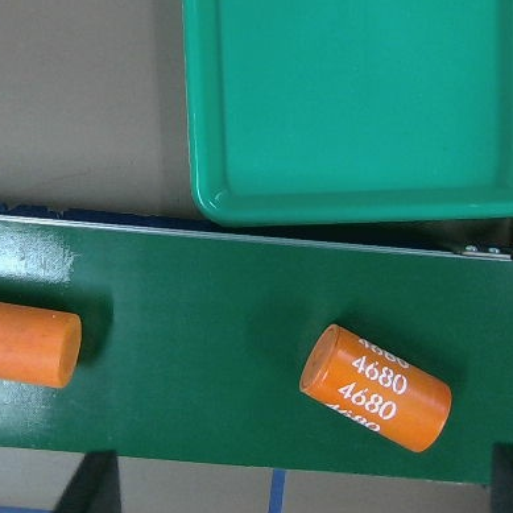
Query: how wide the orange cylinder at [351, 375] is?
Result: 4.6 centimetres
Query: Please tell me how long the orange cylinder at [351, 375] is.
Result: 9.1 centimetres
